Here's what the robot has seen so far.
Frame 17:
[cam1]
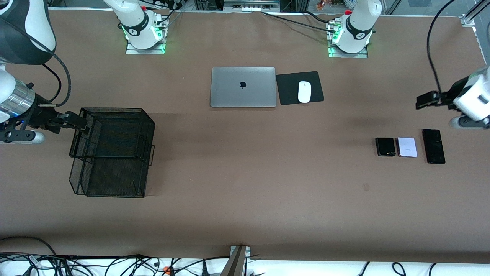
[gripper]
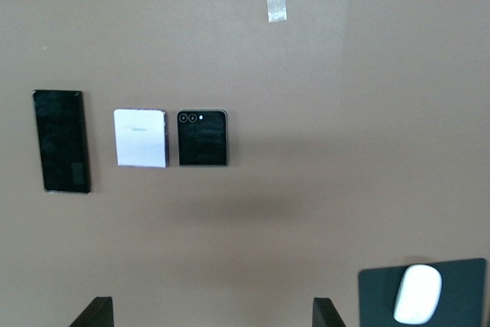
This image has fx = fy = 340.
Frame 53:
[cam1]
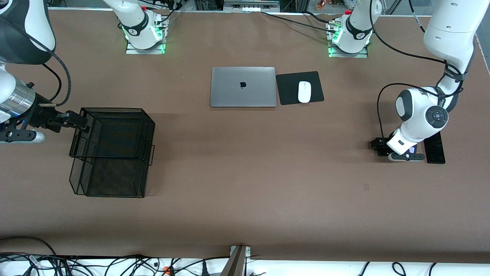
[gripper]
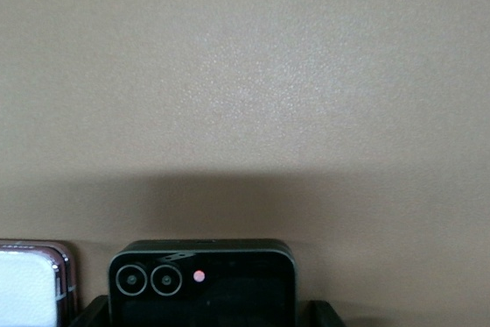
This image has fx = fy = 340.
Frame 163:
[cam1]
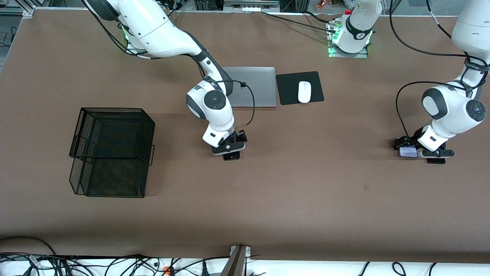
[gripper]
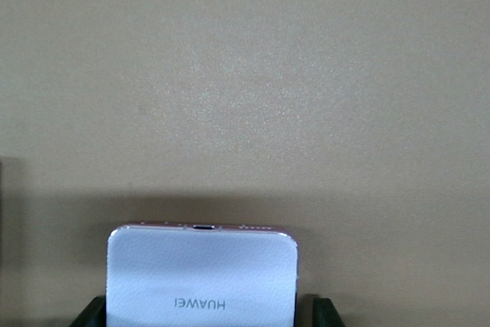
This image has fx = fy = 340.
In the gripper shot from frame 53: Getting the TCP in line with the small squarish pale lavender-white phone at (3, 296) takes 3 inches left and 1 inch up.
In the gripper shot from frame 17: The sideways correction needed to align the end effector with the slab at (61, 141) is 10 inches left.
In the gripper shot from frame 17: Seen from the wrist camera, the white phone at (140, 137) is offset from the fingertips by 5 inches left.
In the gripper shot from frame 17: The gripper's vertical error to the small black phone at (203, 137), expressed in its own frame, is 4 inches up.
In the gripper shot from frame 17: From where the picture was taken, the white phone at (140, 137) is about 20 inches away.
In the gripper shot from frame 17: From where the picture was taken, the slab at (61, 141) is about 20 inches away.
